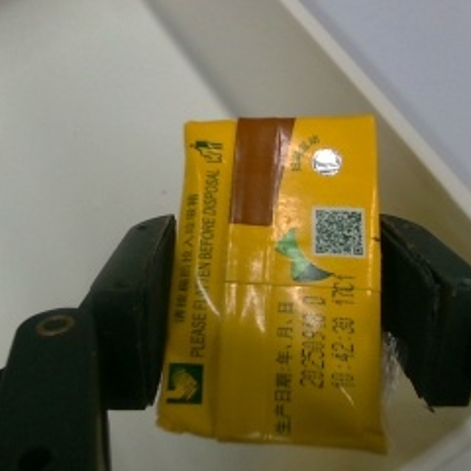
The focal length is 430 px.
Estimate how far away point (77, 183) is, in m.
0.208
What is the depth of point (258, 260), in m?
0.095
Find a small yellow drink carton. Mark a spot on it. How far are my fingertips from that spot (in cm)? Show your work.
Where the fingertips would meet: pixel (281, 267), depth: about 11.2 cm
Small yellow drink carton: pixel (277, 285), depth: about 9.3 cm
Forward = object depth - fingertip depth = 9.3 - 11.2 = -1.9 cm
Right of the fingertips: about -0.2 cm
Down from the fingertips: about 0.2 cm
Straight-line distance = sqrt(forward^2 + right^2 + down^2) = sqrt((-1.9)^2 + (-0.2)^2 + 0.2^2) = 1.9 cm
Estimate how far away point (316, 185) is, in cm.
9.4
